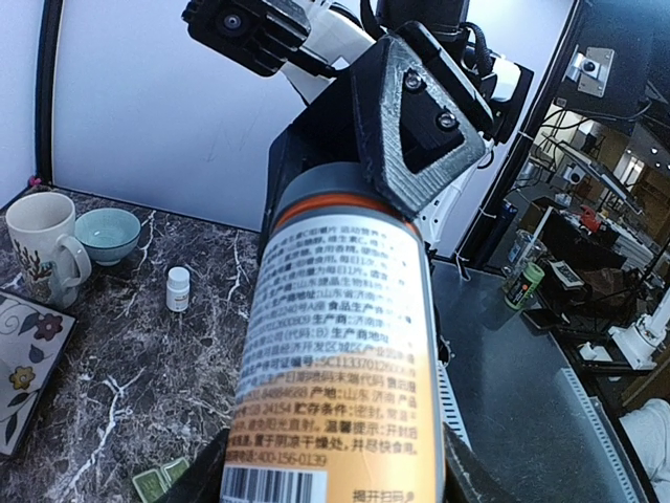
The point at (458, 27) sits 7 inches from the camera.
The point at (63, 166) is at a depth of 25 inches.
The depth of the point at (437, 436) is 3 inches.
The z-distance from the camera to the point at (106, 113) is 23 inches.
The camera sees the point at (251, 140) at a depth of 26 inches.
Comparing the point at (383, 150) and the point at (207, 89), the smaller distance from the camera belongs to the point at (383, 150).
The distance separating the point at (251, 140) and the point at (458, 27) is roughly 21 inches.
